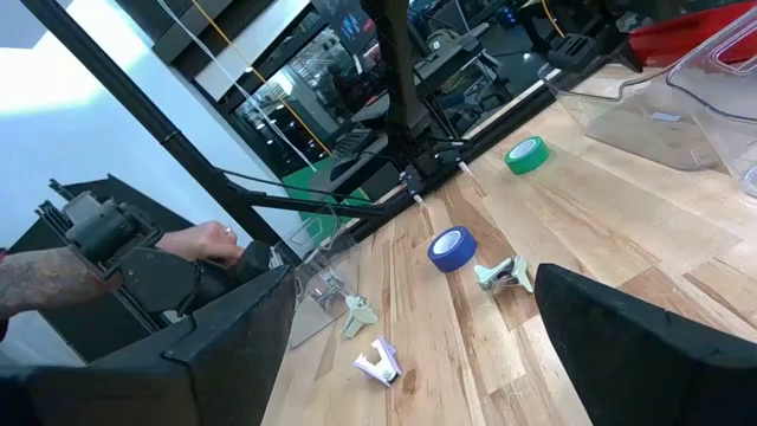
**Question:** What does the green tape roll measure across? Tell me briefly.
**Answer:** 2.3 inches wide.

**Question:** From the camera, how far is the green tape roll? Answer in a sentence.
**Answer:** The depth is 21.6 inches.

